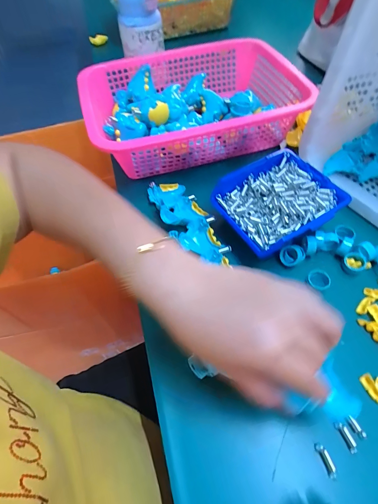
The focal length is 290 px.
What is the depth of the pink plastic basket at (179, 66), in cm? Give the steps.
Edge pixels: (87, 133), (316, 87)
Physical span ~ 41.1 cm
Apparent span = sqrt((316 - 87)**2 + (133 - 87)**2) = 234 px
Distance = focal length * physical span / apparent span = 290 * 41.1 / 234 = 50.9 cm
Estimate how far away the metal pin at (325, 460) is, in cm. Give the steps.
Edge pixels: (316, 443), (334, 478)
Physical span ~ 3.5 cm
Apparent span = sqrt((334 - 316)**2 + (478 - 443)**2) = 39 px
Distance = focal length * physical span / apparent span = 290 * 3.5 / 39 = 26.0 cm
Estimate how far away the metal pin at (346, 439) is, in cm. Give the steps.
Edge pixels: (338, 423), (355, 452)
Physical span ~ 3.1 cm
Apparent span = sqrt((355 - 338)**2 + (452 - 423)**2) = 34 px
Distance = focal length * physical span / apparent span = 290 * 3.1 / 34 = 26.4 cm
